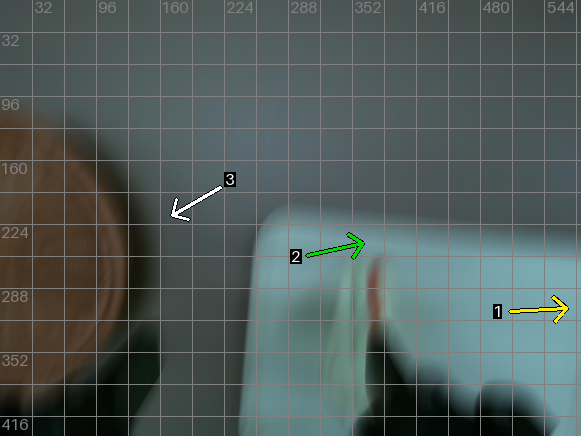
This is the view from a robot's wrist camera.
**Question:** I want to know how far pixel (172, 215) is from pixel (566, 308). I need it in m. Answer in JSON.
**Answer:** {"result_m": 0.432}

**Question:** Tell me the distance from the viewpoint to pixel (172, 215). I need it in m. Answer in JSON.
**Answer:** {"result_m": 0.378}

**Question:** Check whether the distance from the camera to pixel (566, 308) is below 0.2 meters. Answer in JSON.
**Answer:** {"result": false}

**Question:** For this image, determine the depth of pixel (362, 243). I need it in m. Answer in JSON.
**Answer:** {"result_m": 0.373}

